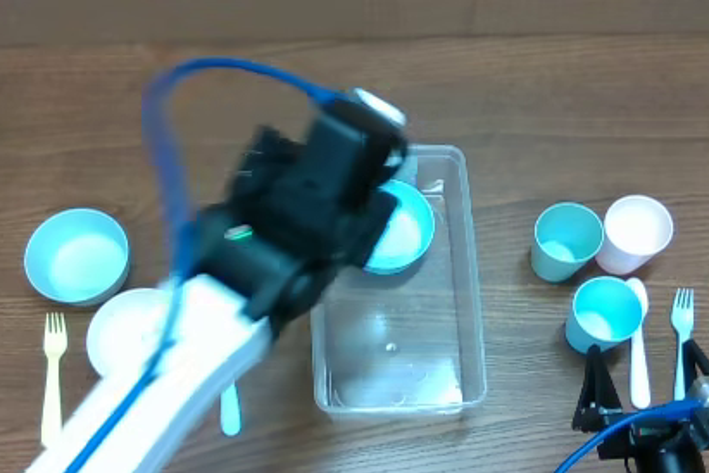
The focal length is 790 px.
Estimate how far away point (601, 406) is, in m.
0.69
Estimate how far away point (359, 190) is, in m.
0.52
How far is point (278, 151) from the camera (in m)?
0.62
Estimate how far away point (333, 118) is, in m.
0.49
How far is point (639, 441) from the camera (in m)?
0.68
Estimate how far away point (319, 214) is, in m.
0.51
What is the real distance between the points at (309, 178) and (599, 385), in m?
0.35
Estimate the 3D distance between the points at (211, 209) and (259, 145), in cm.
16.1
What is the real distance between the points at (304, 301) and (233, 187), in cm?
21.0
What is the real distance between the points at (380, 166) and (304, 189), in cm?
5.4
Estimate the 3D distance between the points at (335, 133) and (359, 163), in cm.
2.8
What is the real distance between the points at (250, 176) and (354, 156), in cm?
17.7
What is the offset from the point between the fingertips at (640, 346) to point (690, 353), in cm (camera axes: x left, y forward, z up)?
-4.8, 0.0, -0.7
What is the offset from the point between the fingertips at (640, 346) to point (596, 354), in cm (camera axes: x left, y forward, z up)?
4.9, -2.2, -0.7
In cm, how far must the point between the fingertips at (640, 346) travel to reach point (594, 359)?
5.8
